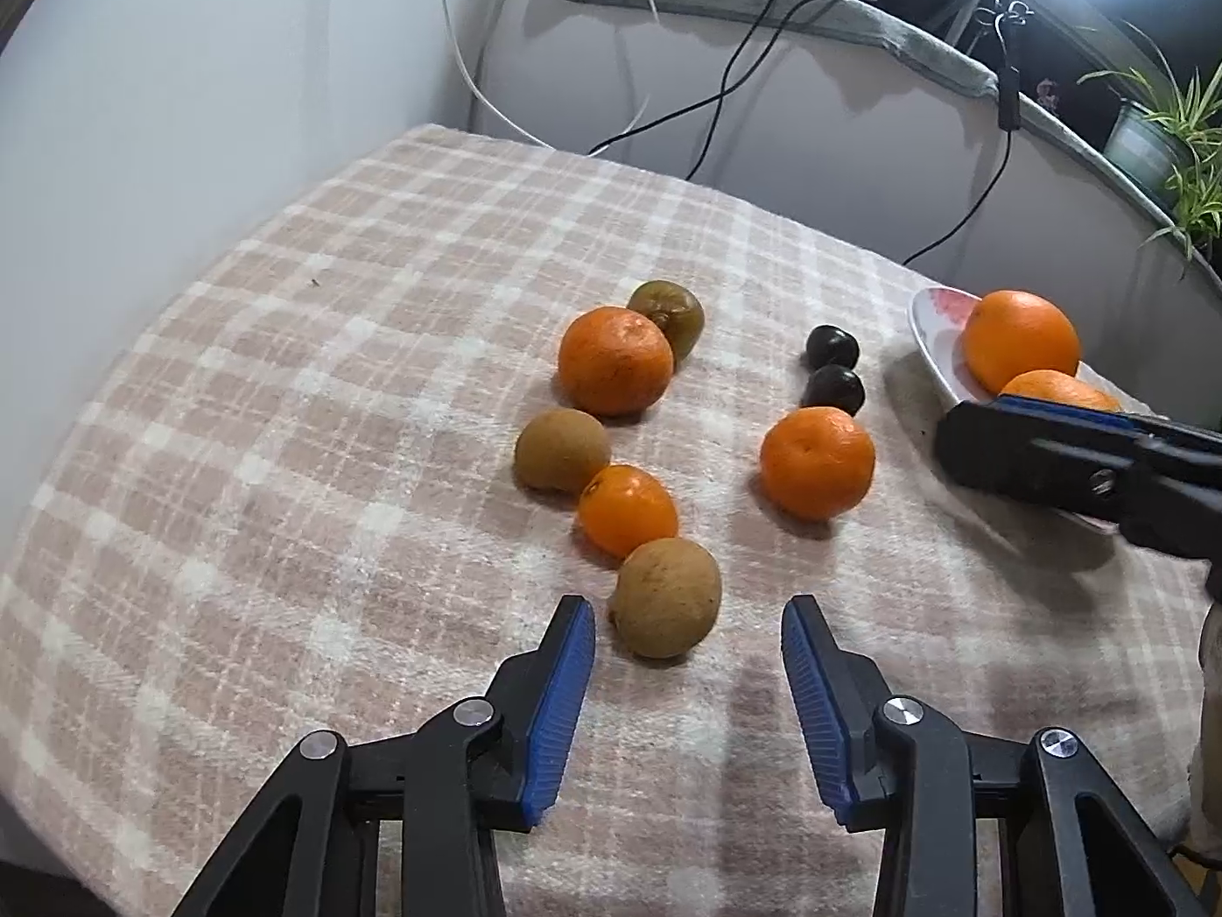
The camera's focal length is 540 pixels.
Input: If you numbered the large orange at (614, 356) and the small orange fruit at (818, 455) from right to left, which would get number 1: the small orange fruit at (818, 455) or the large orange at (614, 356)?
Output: the small orange fruit
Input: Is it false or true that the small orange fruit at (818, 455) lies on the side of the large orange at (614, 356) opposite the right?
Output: false
